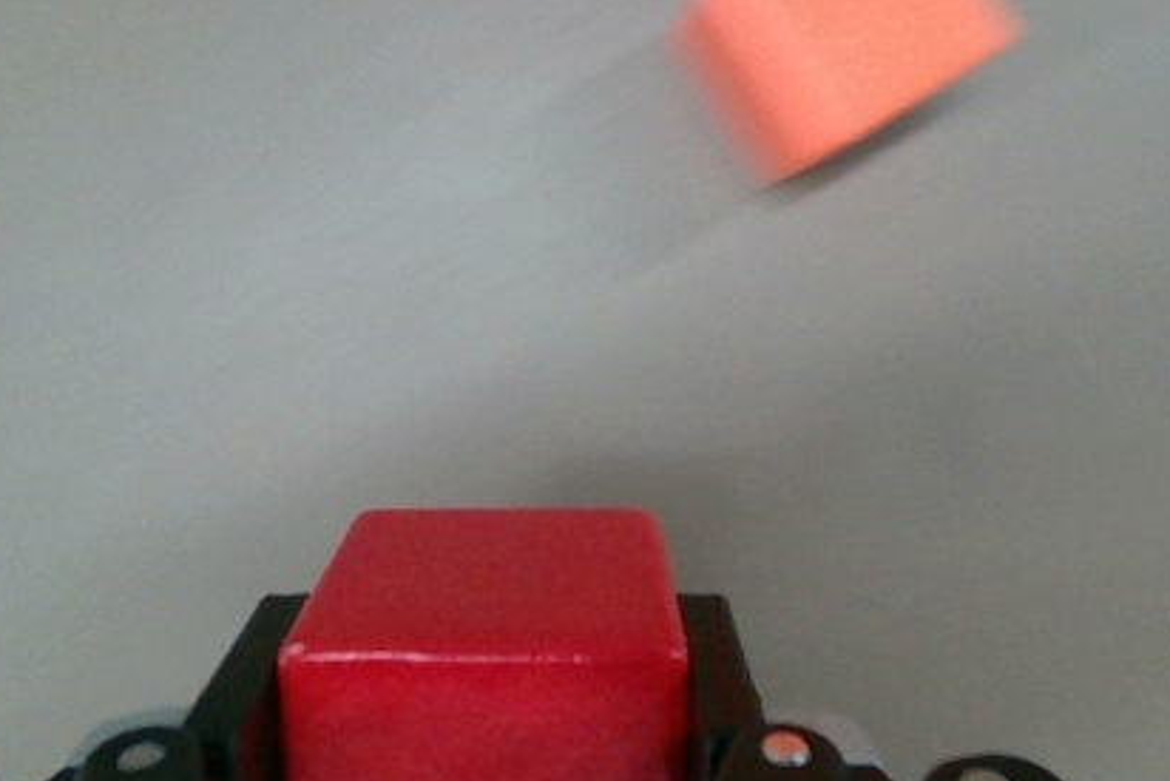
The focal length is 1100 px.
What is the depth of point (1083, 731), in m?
0.286
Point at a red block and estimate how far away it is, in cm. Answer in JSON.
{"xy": [484, 663], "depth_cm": 12.9}
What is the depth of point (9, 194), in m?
0.280
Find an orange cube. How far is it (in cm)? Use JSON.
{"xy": [864, 4], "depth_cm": 26.2}
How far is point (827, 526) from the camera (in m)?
0.287
